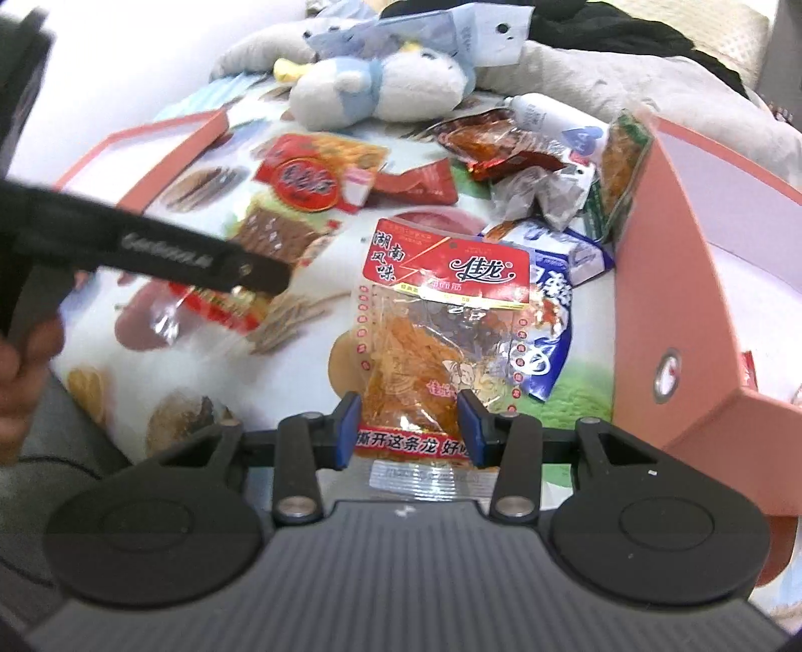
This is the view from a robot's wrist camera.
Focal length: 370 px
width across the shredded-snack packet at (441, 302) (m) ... 0.082
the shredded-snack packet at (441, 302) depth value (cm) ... 18.1
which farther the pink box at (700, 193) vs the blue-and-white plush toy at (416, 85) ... blue-and-white plush toy
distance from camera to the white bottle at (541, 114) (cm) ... 39.6
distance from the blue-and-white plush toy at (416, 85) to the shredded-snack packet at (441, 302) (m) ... 0.330
